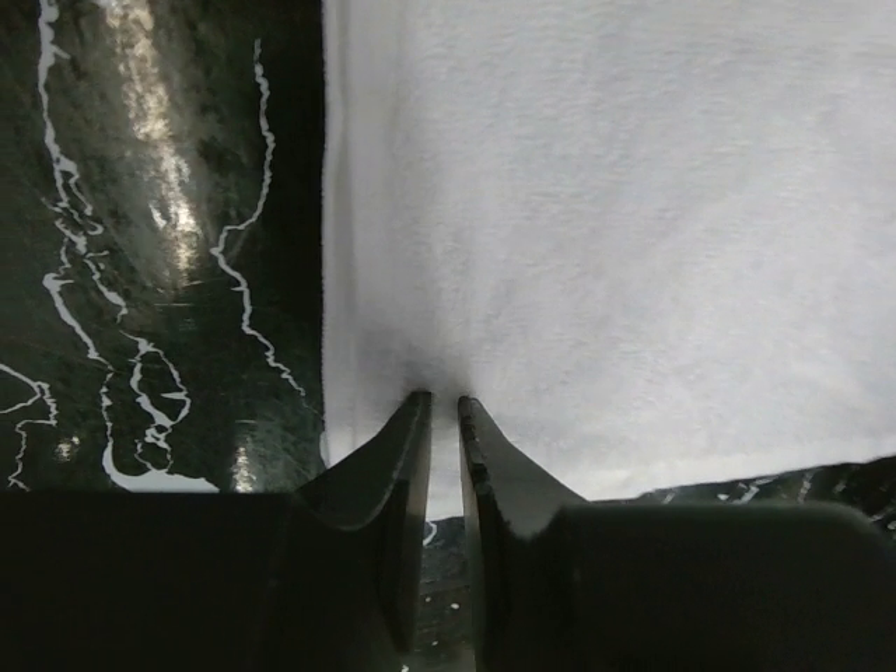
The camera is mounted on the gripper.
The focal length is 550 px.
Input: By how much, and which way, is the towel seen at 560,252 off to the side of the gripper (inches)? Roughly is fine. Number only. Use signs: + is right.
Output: 1
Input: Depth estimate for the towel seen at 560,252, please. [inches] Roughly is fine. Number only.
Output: 5
